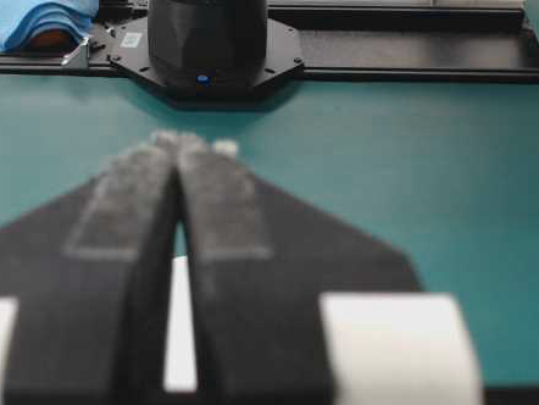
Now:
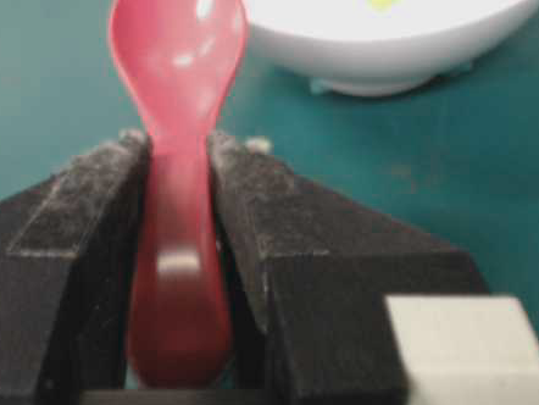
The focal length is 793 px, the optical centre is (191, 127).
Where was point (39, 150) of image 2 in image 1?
out of view
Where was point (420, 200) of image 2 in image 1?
out of view
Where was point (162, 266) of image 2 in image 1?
out of view
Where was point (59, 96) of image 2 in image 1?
out of view
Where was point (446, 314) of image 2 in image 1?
on the gripper
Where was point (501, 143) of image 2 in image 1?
out of view
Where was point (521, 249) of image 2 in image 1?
out of view
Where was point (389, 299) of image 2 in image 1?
on the gripper
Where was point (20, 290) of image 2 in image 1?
on the gripper
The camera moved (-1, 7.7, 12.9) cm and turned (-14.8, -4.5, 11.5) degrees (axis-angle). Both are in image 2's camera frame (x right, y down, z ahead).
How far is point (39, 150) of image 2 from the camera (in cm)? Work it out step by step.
Match in image 1: out of view, so can't triangulate
Depth ≈ 33.3 cm
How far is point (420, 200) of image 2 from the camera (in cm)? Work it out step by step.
Match in image 1: out of view, so can't triangulate
Depth ≈ 28.2 cm
